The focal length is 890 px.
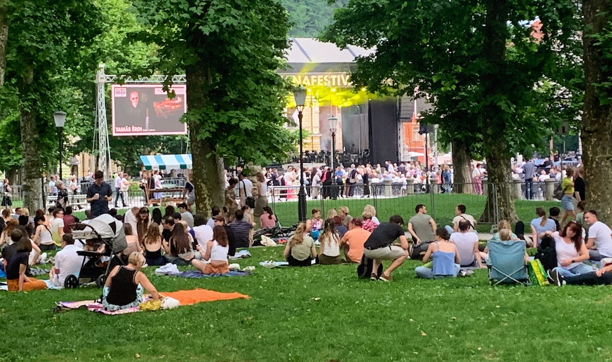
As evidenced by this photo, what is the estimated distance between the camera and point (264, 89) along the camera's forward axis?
2441cm

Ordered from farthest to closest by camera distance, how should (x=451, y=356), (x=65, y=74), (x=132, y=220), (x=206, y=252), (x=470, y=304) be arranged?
(x=65, y=74), (x=132, y=220), (x=206, y=252), (x=470, y=304), (x=451, y=356)

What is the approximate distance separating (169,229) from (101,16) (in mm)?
11940

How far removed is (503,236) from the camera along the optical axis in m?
14.1

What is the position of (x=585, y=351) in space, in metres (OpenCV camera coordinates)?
(2.81, 1.71, 8.97)

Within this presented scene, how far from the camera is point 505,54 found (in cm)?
2700

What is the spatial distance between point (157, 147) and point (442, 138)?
137 ft

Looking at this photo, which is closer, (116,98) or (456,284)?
(456,284)

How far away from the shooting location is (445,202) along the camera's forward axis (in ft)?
87.6

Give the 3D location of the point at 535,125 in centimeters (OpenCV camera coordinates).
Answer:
(673, -162, 2622)

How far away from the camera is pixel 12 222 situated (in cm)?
1925

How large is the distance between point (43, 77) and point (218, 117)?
1121cm

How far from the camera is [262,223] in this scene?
25047 millimetres

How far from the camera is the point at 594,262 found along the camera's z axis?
14.8 meters

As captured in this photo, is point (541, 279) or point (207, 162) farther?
point (207, 162)

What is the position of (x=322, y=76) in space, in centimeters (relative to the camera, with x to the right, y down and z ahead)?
(133, -860, 7369)

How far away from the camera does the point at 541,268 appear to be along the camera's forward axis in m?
13.7

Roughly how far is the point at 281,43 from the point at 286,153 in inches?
154

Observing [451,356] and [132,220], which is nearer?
[451,356]

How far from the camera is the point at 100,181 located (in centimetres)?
2222

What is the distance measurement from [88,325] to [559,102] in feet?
60.9

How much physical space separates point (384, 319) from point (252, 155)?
1222 cm

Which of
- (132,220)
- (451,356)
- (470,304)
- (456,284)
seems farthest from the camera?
(132,220)
